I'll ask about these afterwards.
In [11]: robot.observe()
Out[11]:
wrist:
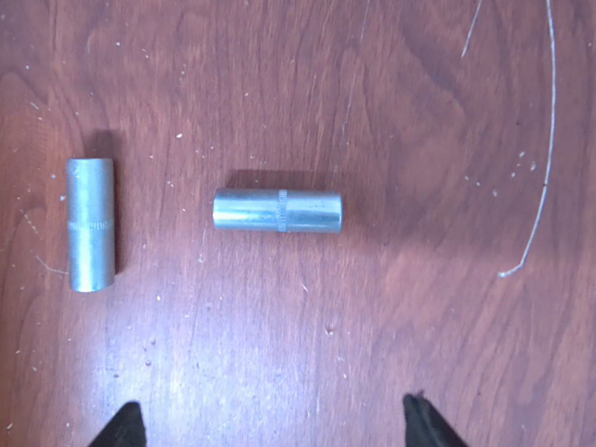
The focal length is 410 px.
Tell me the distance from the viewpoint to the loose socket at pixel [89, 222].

15.1 cm

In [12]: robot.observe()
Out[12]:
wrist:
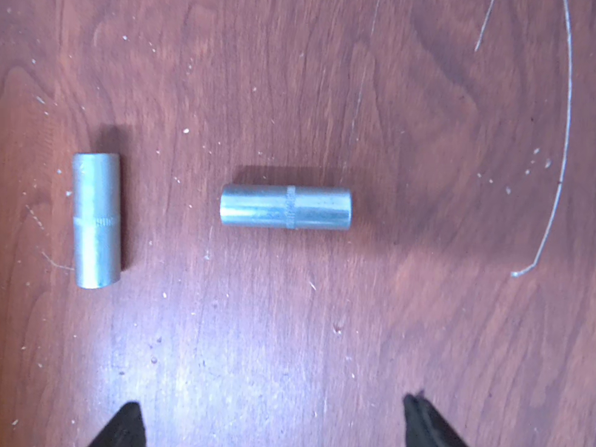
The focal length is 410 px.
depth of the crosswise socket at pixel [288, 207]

14.6 cm

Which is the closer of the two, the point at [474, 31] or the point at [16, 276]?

the point at [474, 31]

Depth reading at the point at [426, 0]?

14.5 cm

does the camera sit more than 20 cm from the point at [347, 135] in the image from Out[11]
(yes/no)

no

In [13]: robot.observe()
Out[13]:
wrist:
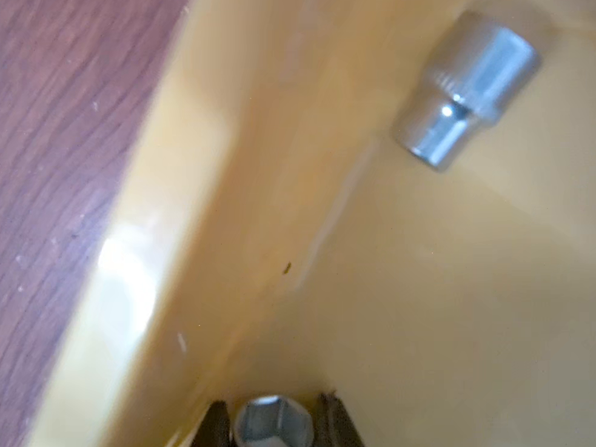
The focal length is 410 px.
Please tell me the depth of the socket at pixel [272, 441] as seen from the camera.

8.7 cm

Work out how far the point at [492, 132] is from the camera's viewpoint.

8.0 cm

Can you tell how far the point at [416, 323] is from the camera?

9.0 cm

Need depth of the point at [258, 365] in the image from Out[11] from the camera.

17.1 cm

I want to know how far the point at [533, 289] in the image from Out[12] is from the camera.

15.8 cm

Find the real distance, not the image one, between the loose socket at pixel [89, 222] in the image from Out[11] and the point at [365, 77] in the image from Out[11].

11.6 cm

